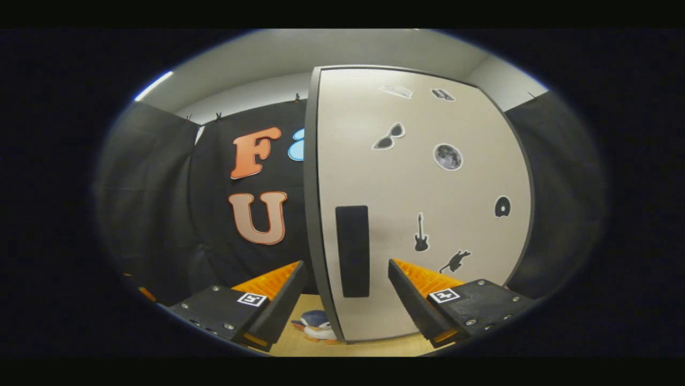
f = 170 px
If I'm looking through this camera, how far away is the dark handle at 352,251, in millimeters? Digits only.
198

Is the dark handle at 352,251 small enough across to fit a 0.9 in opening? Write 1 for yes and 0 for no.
0

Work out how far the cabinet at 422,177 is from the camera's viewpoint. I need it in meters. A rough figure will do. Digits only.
0.20

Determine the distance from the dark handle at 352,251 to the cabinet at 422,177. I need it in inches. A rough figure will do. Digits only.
6

